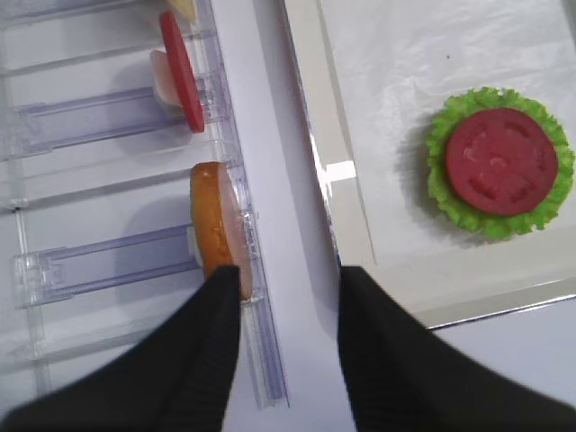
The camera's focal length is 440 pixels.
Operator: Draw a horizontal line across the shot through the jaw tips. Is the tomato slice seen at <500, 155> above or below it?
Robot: above
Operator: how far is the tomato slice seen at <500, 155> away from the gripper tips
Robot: 26.4 cm
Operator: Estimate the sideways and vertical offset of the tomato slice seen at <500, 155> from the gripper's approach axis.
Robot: right 15.7 cm, then down 2.2 cm
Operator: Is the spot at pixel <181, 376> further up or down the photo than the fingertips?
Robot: down
